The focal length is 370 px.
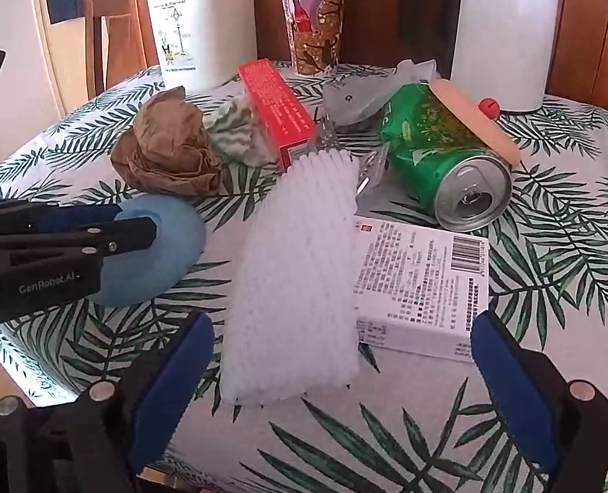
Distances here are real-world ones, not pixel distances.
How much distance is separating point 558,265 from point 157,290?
0.785 ft

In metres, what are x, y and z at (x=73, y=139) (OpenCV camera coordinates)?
(-0.288, -0.125, 0.380)

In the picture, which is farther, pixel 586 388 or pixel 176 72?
pixel 176 72

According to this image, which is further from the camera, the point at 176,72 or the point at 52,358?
the point at 176,72

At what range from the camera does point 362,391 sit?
0.153 meters

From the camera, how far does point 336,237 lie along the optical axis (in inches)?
5.91

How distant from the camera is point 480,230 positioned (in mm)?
218

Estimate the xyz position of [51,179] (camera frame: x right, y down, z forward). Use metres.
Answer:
(-0.260, -0.061, 0.310)

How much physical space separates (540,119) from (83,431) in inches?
17.92

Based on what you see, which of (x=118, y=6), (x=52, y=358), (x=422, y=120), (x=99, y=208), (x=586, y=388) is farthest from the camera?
(x=118, y=6)

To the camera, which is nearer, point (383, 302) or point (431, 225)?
point (383, 302)

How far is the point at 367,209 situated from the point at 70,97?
6.479ft

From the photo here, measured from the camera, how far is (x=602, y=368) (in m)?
0.135

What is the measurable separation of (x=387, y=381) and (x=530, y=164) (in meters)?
0.234

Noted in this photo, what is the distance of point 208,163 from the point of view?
9.62 inches

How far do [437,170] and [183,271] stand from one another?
158mm

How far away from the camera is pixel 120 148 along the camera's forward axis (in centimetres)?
24.0

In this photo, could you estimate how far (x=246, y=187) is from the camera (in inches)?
10.64

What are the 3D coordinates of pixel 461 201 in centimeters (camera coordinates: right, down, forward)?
(9.3, -2.6, 20.4)

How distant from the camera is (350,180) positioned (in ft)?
0.578

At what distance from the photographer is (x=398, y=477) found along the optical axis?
12.2 cm

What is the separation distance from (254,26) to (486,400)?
1.783 ft

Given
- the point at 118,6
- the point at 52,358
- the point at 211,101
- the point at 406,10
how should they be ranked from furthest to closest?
the point at 118,6 → the point at 211,101 → the point at 406,10 → the point at 52,358
